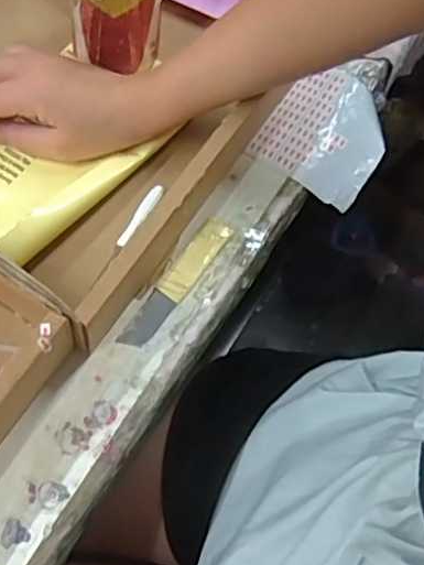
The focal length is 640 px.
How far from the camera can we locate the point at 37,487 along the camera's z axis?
360 millimetres

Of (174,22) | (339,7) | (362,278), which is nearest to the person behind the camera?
(339,7)

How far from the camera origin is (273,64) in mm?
385

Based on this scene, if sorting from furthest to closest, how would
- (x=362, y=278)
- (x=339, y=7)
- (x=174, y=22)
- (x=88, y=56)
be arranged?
1. (x=362, y=278)
2. (x=174, y=22)
3. (x=88, y=56)
4. (x=339, y=7)

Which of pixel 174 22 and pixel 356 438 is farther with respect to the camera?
pixel 174 22

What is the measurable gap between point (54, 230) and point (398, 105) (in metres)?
0.66

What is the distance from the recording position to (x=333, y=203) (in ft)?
1.53

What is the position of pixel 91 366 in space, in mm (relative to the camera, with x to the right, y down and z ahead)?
(-75, 51, 390)

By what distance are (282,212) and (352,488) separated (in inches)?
7.35

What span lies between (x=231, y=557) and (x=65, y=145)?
0.28m

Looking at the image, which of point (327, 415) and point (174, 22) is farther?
point (174, 22)

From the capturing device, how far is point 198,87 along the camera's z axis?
0.40 metres

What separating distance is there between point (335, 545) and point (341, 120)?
0.968 feet

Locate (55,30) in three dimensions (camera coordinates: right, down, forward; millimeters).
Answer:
(-126, -203, 488)

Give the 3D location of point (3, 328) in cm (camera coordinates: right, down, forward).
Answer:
(-12.9, 2.8, 38.4)

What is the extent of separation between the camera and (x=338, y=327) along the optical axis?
1229 millimetres

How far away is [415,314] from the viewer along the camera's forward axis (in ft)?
4.09

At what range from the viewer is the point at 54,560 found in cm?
35.1

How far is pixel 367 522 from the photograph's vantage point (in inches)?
13.22

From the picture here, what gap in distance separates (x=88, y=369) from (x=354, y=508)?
0.17 metres

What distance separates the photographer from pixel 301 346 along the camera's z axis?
119.8 centimetres

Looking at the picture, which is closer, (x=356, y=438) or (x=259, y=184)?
(x=356, y=438)

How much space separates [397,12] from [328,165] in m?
0.14
